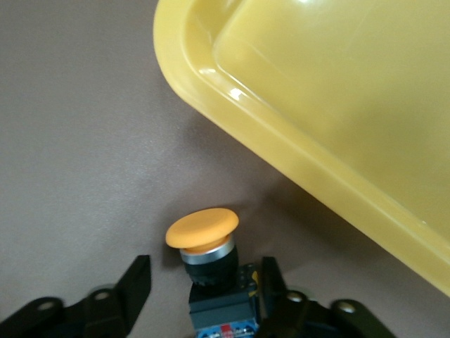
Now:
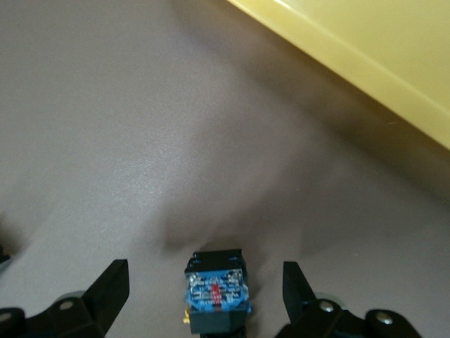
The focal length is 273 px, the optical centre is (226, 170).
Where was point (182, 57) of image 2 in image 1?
[169, 153]
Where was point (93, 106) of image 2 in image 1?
[75, 194]
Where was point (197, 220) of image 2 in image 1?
[178, 314]
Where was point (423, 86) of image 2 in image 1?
[417, 201]
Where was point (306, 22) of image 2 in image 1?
[296, 152]
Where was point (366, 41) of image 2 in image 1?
[361, 152]
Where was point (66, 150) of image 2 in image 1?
[47, 235]
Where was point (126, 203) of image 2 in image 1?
hidden
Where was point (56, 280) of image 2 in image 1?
out of view
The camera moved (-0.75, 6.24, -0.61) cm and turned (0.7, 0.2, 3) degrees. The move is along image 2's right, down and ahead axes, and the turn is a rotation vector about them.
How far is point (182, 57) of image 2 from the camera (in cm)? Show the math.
In image 1: (169, 153)
Lens distortion: small
Without the rotation = (169, 153) rotated by (-0.7, -0.2, -3) degrees = (167, 159)
Shift in y = 159 - 57 = 102 px
Pixels from centre = 159 - 170 = -11 px
Depth = (focal length * move down - pixels from centre * move ahead) / shift = (273 * 6.24 - (-11) * (-0.61)) / 102 = (1703.52 - 6.71) / 102 = 1696.81 / 102 = 16.6 cm
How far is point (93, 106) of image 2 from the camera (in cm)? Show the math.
In image 1: (75, 194)
Lens distortion: small
Without the rotation = (75, 194) rotated by (-0.7, -0.2, -3) degrees = (75, 205)
Shift in y = 205 - 106 = 99 px
Pixels from centre = 205 - 170 = 35 px
Depth = (focal length * move down - pixels from centre * move ahead) / shift = (273 * 6.24 - 35 * (-0.61)) / 99 = (1703.52 - (-21.35)) / 99 = 1724.87 / 99 = 17.4 cm
